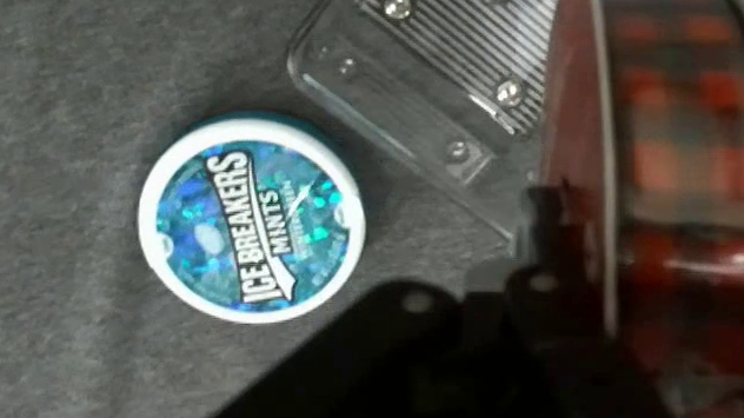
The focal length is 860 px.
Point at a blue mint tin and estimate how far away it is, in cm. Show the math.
Pixel: (251, 207)
Endpoints: (175, 144), (329, 298)
Size in the image = √((329 - 175)² + (298 - 144)²) = 218 px
Actual size ≈ 7.6 cm
Depth = focal length · actual size / size in the image = 860 · 7.6 / 218 = 30.0 cm
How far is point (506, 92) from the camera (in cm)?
31.2
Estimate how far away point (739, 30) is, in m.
0.14
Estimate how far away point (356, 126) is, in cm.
31.4
